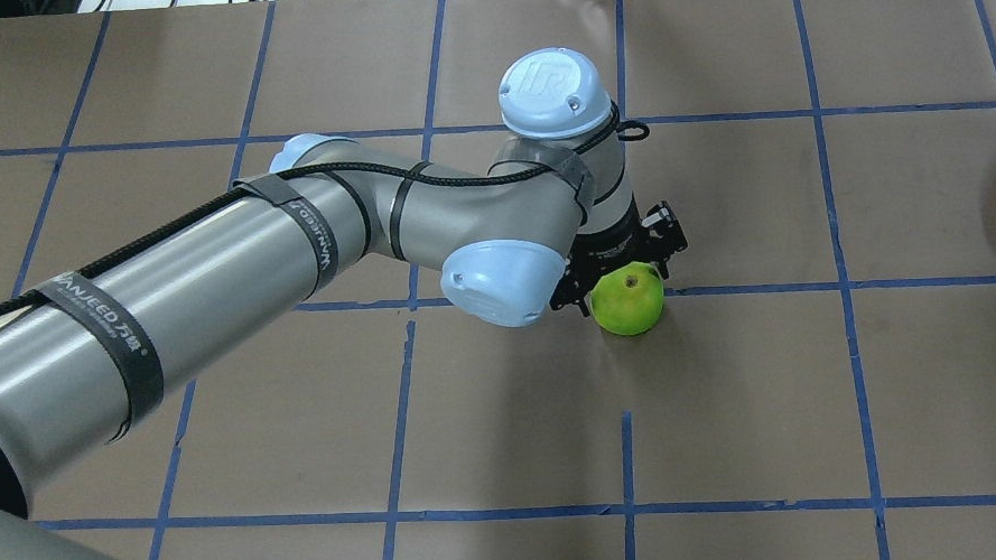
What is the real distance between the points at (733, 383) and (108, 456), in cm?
67.2
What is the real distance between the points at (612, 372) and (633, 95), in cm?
37.3
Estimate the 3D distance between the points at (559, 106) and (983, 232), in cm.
59.5
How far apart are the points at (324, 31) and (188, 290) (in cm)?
79.6
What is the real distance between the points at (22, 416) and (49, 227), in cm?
80.3
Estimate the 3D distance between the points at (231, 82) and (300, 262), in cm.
71.0
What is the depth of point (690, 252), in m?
0.903
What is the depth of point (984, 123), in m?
0.949
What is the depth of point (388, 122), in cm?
99.9
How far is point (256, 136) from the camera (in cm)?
100.0
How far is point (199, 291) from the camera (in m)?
0.403
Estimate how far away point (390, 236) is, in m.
0.544
